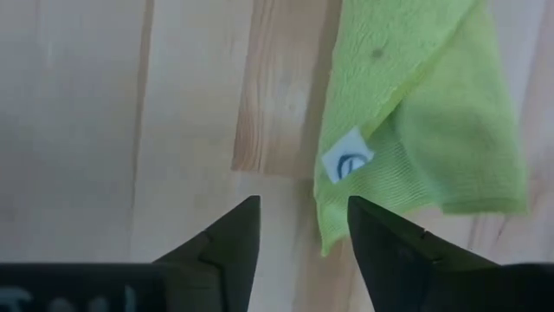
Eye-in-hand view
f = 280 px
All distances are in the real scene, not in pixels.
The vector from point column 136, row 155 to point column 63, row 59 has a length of 0.051 m.
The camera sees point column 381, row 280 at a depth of 0.079 m.
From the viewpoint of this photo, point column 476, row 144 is 0.143 m away.
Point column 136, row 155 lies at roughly 0.132 m from the camera.
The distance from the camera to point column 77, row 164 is 0.127 m.
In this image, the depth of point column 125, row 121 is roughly 0.129 m.
